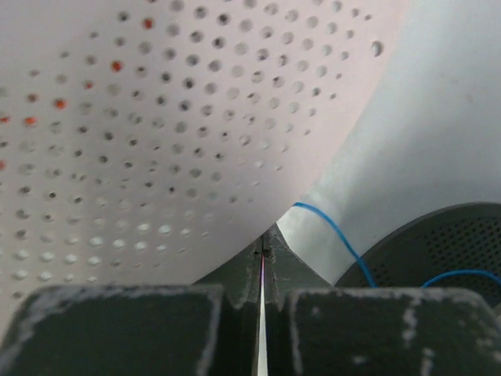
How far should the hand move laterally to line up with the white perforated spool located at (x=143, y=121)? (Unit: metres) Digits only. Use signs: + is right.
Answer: -0.024
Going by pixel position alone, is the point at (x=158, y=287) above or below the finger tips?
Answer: below
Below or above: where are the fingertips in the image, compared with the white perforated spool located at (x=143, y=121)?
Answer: below
